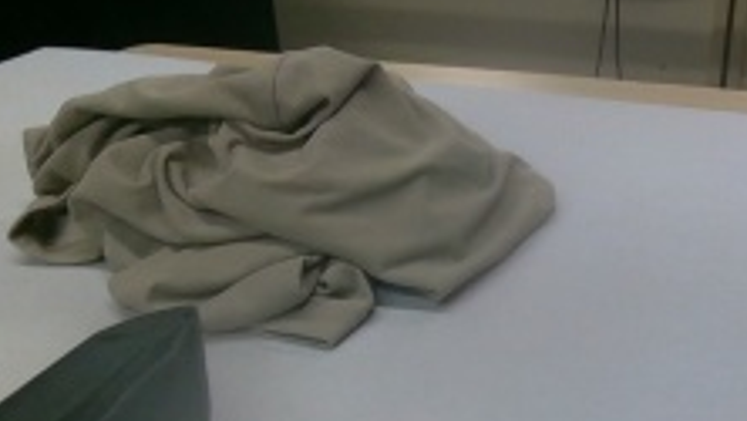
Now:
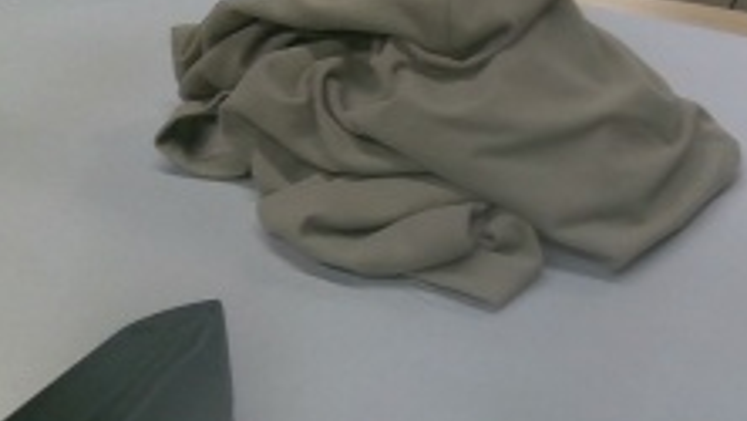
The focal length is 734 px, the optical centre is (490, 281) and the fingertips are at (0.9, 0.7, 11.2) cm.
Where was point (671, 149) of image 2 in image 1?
[485, 193]
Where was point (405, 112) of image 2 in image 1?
[239, 183]
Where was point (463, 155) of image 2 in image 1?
[293, 215]
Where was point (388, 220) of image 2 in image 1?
[230, 281]
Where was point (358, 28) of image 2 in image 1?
[194, 114]
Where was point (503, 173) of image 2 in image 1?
[330, 227]
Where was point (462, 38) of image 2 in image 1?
[289, 114]
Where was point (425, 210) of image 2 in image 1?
[264, 267]
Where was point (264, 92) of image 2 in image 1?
[109, 179]
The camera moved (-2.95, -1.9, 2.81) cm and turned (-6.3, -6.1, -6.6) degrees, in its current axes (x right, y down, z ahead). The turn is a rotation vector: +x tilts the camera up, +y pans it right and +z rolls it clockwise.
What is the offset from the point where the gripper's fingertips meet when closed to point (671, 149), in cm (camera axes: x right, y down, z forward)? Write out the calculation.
Same point in image 1: (485, 193)
Lens distortion: small
With the camera's turn undone = (485, 193) rotated by (6.3, 6.1, 6.6) degrees = (579, 114)
Parallax in x = 579 - 671 = -92 px
Pixels from centre = 579 - 490 = 89 px
Depth = (focal length * move right - pixels from centre * move ahead) / parallax = (734 * (-2.95) - 89 * 2.81) / (-92) = (-2165.3 - 250.09) / (-92) = -2415.39 / (-92) = 26.3 cm
Right of the camera = (x - centre x) * depth / focal length = (671 - 490) * 26.3 / 734 = 6.5 cm
Down from the camera = (y - centre y) * depth / focal length = (149 - 281) * 26.3 / 734 = -4.7 cm
From the fingertips = (right, down, depth) - fingertips = (6.5, -4.7, 26.3) - (0.9, 0.7, 11.2) = (5.6, -5.4, 15.1) cm
Between the fingers? no
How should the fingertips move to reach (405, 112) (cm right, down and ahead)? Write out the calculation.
Same point in image 1: (239, 183)
Lens distortion: small
With the camera's turn undone = (239, 183) rotated by (6.3, 6.1, 6.6) degrees = (336, 80)
Parallax in x = 336 - 405 = -69 px
Pixels from centre = 336 - 490 = -154 px
Depth = (focal length * move right - pixels from centre * move ahead) / parallax = (734 * (-2.95) - (-154) * 2.81) / (-69) = (-2165.3 - (-432.74)) / (-69) = -1732.56 / (-69) = 25.1 cm
Right of the camera = (x - centre x) * depth / focal length = (405 - 490) * 25.1 / 734 = -2.9 cm
Down from the camera = (y - centre y) * depth / focal length = (112 - 281) * 25.1 / 734 = -5.8 cm
From the fingertips = (right, down, depth) - fingertips = (-2.9, -5.8, 25.1) - (0.9, 0.7, 11.2) = (-3.8, -6.5, 13.9) cm
Between the fingers? no
